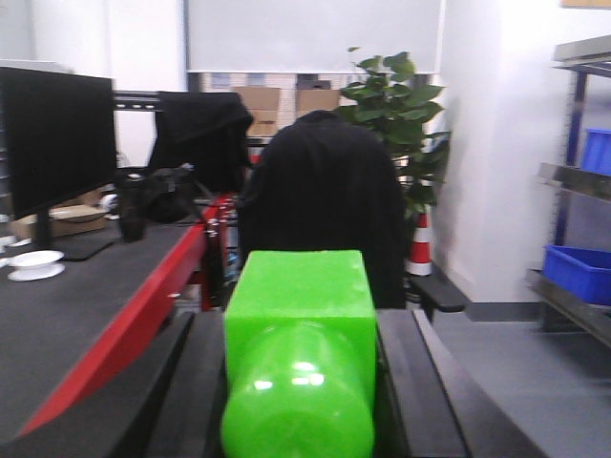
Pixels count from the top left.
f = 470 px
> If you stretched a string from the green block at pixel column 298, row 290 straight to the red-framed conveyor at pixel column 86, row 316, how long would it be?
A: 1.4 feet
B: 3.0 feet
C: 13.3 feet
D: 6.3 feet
B
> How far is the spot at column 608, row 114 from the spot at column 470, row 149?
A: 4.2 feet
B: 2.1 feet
B
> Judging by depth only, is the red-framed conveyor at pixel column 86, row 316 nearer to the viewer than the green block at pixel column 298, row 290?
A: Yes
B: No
B
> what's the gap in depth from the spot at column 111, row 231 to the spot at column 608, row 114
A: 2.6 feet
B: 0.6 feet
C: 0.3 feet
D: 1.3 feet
A
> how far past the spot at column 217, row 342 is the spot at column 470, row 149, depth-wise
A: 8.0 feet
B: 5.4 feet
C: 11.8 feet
A
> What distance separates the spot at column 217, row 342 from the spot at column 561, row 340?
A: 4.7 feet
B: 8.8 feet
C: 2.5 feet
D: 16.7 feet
B
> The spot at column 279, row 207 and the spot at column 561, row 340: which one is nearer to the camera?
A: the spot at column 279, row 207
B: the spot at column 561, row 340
A
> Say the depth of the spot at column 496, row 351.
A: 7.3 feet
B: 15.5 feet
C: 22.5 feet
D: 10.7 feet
A
